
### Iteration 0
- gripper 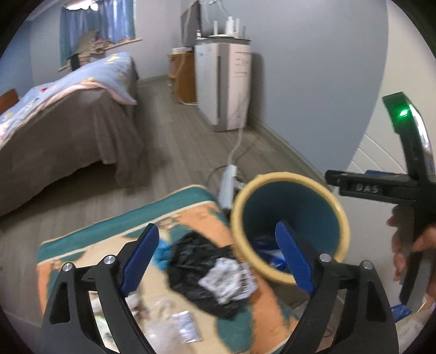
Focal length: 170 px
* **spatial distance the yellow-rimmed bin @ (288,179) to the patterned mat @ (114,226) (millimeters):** 413
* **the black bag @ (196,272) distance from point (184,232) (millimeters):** 98

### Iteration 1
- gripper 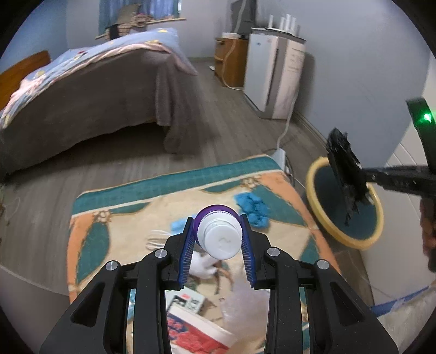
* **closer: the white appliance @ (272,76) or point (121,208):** point (121,208)
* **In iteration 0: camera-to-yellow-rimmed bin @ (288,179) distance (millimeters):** 379
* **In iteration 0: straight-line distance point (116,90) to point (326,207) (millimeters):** 847

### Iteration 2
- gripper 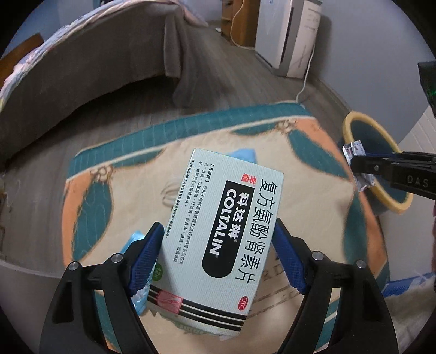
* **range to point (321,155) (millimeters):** 248
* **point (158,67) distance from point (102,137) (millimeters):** 369
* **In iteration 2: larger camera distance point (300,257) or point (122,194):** point (122,194)

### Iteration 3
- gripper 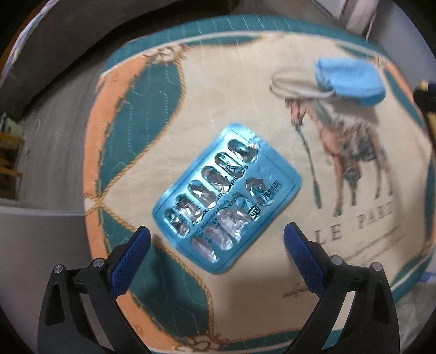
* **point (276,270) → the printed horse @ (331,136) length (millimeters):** 119
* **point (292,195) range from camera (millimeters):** 105
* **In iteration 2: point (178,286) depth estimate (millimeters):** 90
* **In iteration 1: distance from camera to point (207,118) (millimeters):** 986
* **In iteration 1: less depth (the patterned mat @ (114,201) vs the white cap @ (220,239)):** white cap
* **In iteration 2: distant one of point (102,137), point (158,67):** point (102,137)
